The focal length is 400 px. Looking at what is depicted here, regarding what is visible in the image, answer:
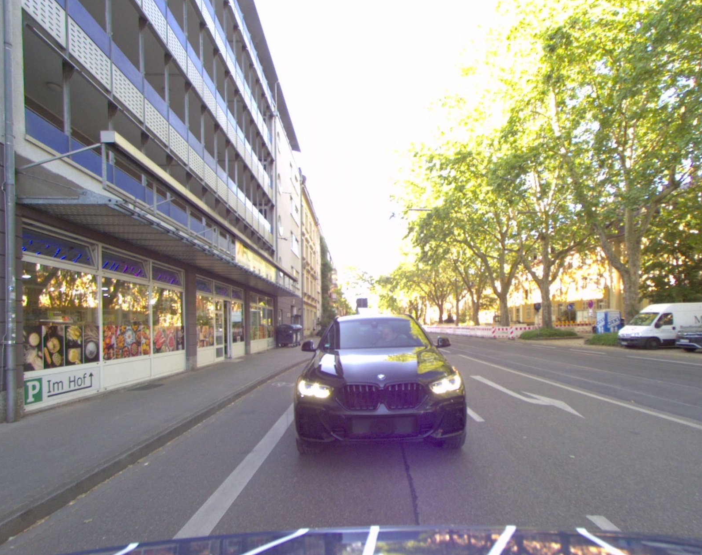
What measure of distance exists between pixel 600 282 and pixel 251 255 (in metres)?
43.9

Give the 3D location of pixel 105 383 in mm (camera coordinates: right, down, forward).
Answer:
(-4911, 2176, 8229)

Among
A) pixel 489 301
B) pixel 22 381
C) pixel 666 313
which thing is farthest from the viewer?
pixel 489 301

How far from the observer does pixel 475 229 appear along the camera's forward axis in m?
31.6

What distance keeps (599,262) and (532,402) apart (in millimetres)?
44626

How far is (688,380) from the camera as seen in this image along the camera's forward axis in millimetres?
9633

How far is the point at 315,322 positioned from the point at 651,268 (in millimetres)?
32419

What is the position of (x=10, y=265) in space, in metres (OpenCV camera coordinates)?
(-4.83, -0.13, 6.12)

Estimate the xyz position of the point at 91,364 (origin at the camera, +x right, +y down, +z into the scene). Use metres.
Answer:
(-4.91, 1.69, 7.82)

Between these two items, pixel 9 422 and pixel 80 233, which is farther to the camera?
pixel 80 233

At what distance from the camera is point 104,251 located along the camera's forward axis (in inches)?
334

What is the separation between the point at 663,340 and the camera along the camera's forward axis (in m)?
18.9

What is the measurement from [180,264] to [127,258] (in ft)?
6.56

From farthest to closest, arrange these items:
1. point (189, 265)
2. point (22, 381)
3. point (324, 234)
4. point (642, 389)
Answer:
point (324, 234), point (189, 265), point (642, 389), point (22, 381)

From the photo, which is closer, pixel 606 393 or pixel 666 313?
pixel 606 393

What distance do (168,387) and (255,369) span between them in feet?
13.0

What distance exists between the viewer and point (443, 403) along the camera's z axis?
4146mm

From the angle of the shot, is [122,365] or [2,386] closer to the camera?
[2,386]

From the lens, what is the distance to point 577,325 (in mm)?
39010

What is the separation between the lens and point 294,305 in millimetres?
31999

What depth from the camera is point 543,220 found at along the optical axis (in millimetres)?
30047

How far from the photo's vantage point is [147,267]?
1025 centimetres

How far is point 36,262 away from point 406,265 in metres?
72.5
